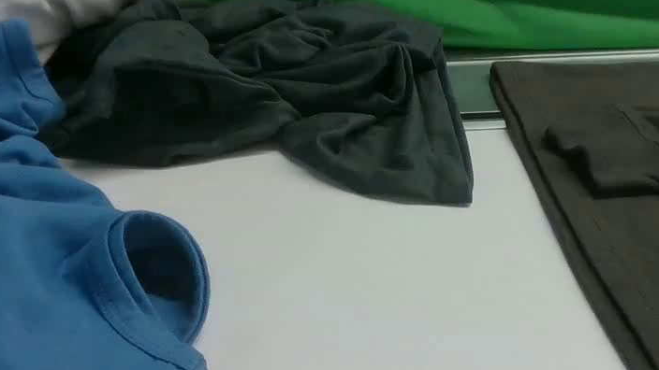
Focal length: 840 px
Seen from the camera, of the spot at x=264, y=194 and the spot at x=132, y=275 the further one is the spot at x=264, y=194.
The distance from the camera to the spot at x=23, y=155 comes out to 17.4 in.
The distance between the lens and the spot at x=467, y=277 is 15.6 in.
